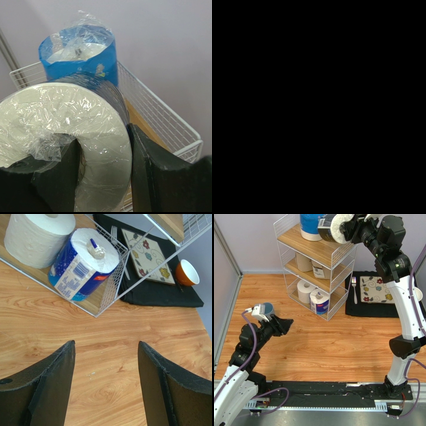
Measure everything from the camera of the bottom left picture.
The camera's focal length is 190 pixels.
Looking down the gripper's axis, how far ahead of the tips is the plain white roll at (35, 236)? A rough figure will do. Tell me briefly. Around 10 inches to go.
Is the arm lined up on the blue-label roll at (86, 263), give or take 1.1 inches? No.
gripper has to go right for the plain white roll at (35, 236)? No.
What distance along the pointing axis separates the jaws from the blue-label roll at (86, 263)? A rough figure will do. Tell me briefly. Around 8 inches to go.
